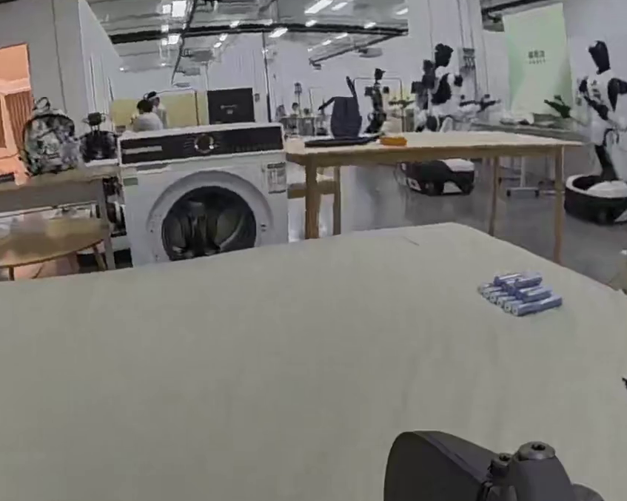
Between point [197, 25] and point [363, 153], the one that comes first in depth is point [363, 153].
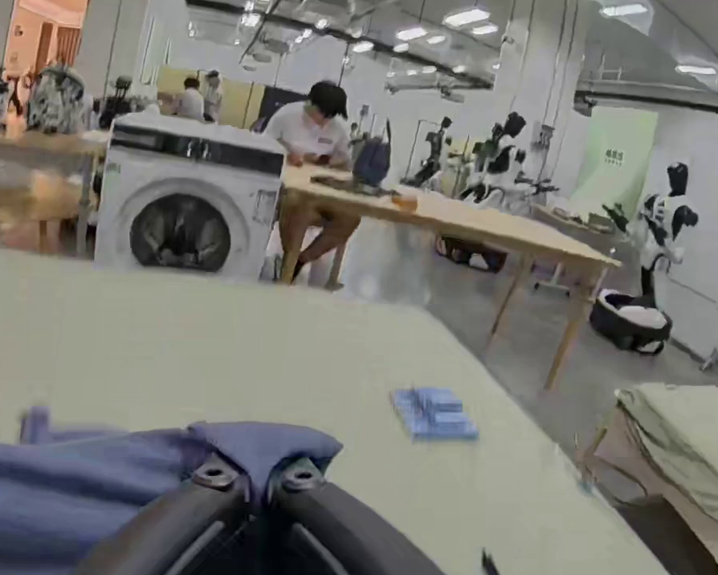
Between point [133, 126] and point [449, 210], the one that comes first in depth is point [133, 126].
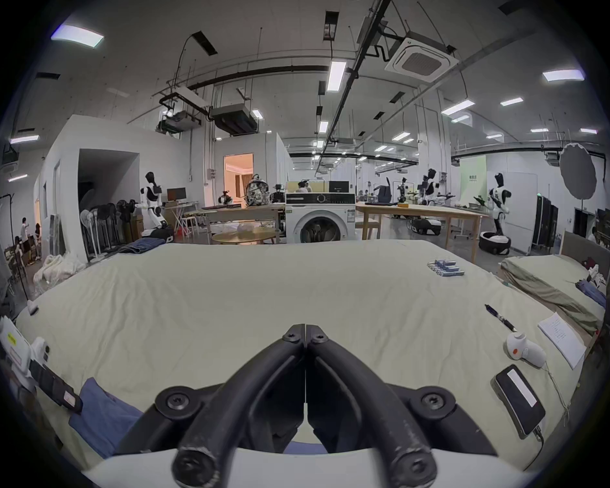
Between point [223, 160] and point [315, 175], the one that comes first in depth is point [223, 160].
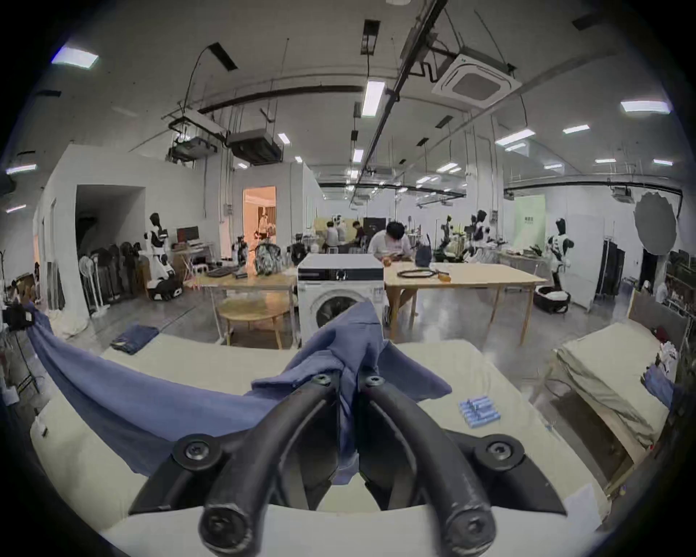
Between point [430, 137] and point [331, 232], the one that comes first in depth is point [331, 232].
